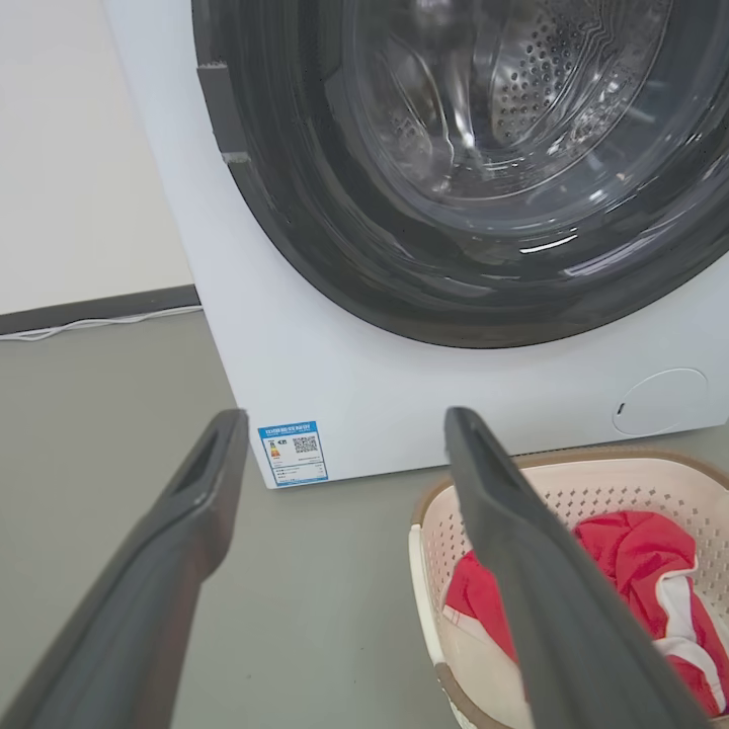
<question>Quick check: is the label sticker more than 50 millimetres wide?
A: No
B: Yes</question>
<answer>B</answer>
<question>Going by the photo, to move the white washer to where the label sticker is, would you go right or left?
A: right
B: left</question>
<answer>B</answer>
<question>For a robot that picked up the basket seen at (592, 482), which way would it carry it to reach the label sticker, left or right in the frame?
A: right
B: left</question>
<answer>B</answer>
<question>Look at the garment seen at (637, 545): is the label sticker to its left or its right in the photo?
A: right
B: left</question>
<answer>B</answer>
